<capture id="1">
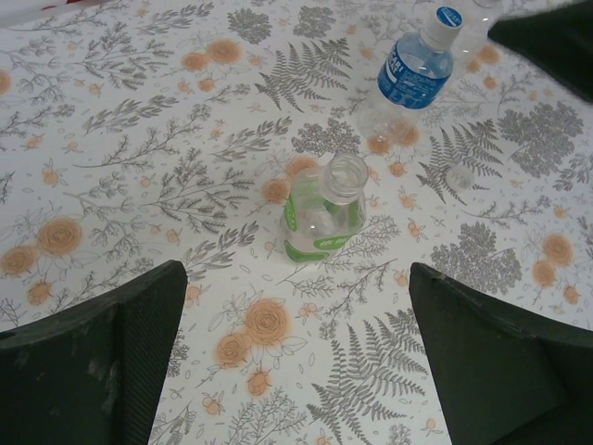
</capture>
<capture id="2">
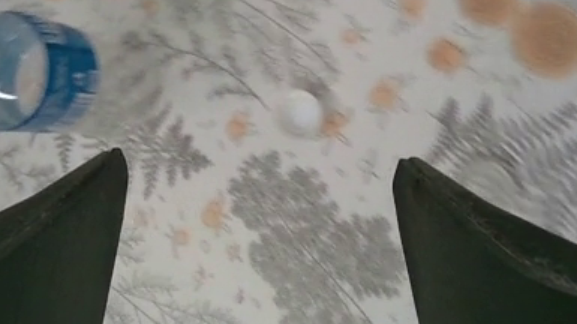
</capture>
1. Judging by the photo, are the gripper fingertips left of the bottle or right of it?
right
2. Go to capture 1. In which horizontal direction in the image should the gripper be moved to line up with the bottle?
right
